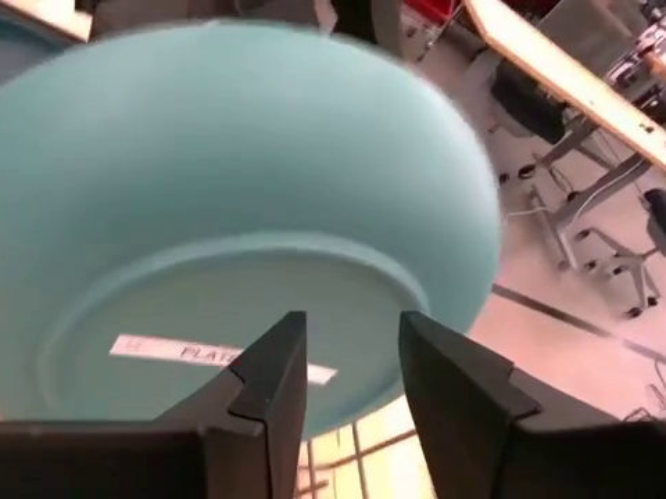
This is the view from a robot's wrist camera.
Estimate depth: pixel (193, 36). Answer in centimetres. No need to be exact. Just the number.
10
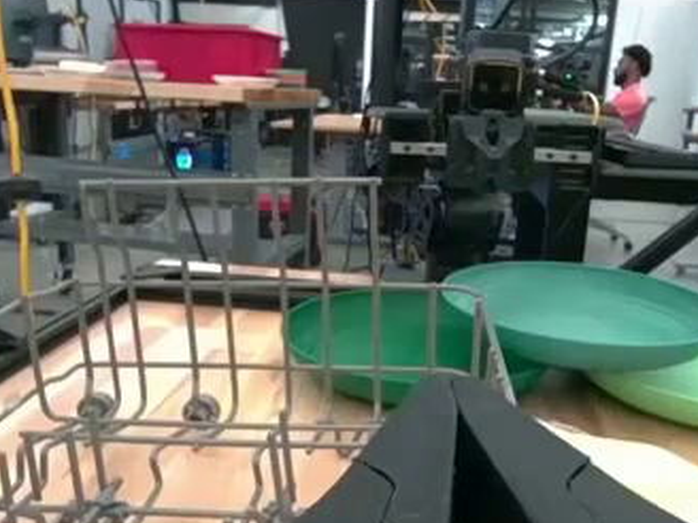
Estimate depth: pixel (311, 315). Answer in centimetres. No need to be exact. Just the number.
70
